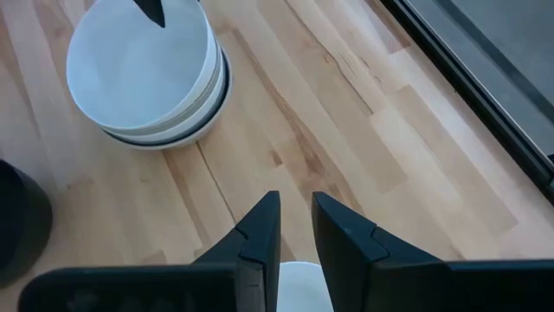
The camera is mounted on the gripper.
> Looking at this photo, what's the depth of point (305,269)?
approximately 11.5 in
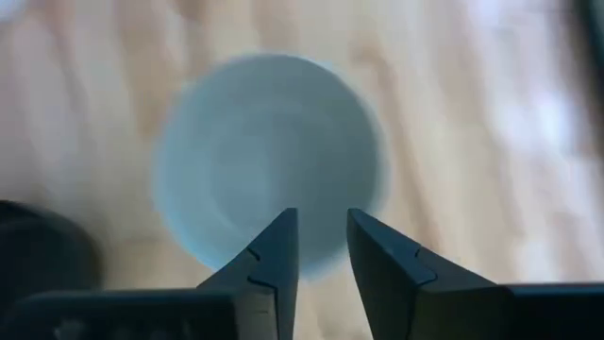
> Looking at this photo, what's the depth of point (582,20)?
approximately 13.6 in
